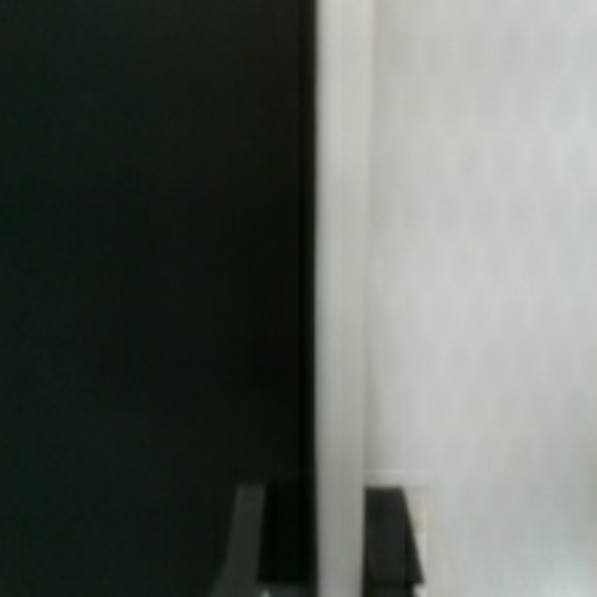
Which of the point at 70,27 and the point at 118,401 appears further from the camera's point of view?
the point at 118,401

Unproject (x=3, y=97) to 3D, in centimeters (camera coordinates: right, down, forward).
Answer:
(-6.1, -2.3, 8.6)

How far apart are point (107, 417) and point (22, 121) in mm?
44

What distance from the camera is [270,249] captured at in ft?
0.33

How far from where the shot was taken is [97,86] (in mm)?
91

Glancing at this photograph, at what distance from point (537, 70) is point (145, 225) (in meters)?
0.09

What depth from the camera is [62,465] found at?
0.11 m

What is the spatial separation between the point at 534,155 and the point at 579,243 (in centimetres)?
1.5

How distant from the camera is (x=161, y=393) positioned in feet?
0.35

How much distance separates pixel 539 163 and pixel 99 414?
107 mm

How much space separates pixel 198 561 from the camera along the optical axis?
114mm

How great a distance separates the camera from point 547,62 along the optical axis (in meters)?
0.08

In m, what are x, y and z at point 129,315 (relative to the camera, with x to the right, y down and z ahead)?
(-0.043, 0.003, 0.105)

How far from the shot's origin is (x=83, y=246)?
0.10m

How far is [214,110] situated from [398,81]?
0.04 meters

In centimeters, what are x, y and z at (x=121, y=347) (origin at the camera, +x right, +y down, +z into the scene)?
(-4.6, 0.8, 10.6)

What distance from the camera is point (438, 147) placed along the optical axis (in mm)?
84

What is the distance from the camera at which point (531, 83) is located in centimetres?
8.2

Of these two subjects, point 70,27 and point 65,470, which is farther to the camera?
point 65,470
